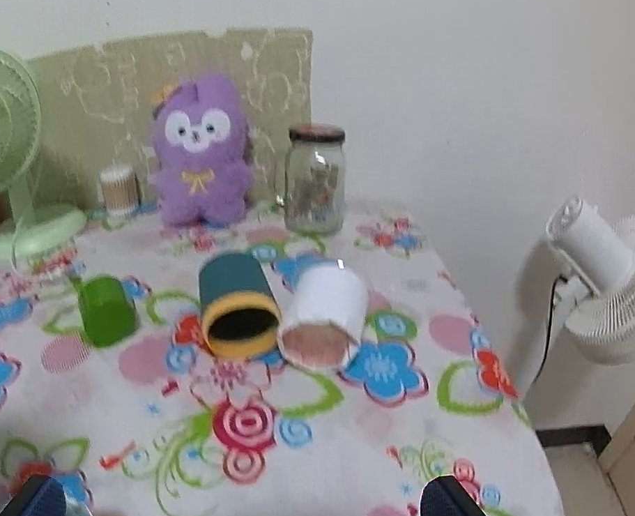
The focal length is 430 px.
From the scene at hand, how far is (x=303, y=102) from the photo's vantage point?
642mm

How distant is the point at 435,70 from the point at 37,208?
2.292 ft

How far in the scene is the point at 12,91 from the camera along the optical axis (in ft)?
1.304

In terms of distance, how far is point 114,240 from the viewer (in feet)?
1.827

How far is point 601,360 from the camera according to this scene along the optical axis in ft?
1.984

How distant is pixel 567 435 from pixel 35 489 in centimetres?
144.5

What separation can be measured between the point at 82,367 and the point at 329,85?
52.7 centimetres

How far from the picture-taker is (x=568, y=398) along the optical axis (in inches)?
40.80

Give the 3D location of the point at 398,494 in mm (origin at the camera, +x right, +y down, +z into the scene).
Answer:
(59, 150, 248)

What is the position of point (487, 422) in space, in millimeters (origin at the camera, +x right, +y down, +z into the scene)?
(142, 123, 310)

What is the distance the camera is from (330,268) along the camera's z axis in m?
0.363

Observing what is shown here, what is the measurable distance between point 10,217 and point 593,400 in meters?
1.529

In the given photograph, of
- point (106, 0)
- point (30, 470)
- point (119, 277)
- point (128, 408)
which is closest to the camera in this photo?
point (30, 470)

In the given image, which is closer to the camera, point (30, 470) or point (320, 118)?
point (30, 470)

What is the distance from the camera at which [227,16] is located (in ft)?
1.856

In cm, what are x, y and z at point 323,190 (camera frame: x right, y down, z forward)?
(1.0, -8.9, 56.0)

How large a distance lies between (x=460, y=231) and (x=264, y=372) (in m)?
0.543

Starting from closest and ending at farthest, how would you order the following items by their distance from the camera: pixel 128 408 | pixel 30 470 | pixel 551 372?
pixel 30 470 → pixel 128 408 → pixel 551 372

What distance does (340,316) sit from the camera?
322 mm

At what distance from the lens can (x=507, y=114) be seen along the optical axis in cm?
67.0

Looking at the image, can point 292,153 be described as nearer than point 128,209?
Yes

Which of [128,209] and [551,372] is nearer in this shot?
[128,209]

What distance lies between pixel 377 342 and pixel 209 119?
0.384m
